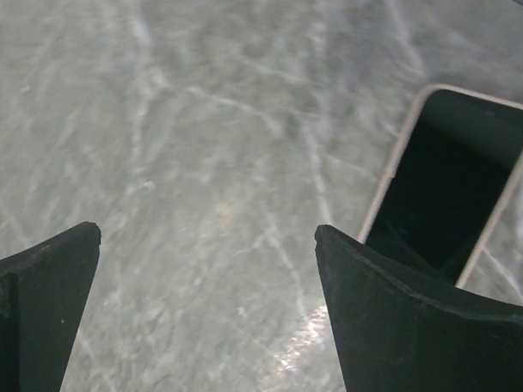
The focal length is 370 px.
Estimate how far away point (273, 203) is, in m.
0.301
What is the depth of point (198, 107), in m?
0.306
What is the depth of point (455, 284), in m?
0.272
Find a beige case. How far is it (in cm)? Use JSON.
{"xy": [431, 88], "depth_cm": 25.8}
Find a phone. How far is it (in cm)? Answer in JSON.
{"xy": [464, 146], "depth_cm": 25.7}
